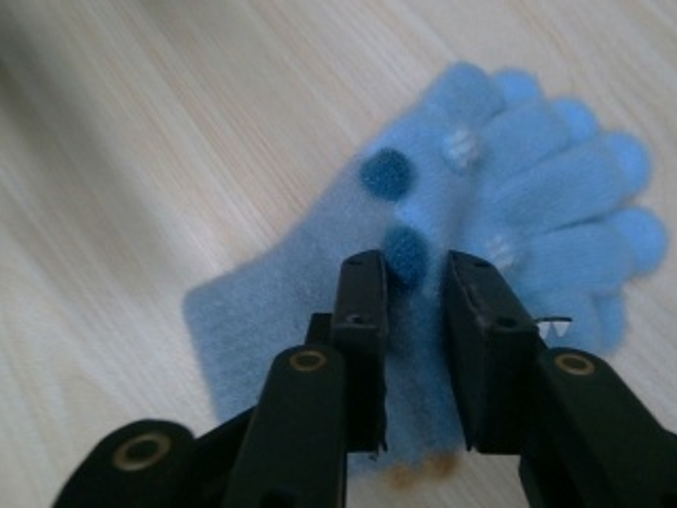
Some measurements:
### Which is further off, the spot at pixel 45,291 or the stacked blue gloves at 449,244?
the spot at pixel 45,291

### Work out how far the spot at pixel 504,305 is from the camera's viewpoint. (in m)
0.078 metres

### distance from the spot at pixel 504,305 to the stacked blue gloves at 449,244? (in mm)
31 millimetres

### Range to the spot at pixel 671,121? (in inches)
5.4 inches

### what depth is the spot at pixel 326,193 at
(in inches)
5.7 inches

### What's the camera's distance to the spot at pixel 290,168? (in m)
0.150 metres

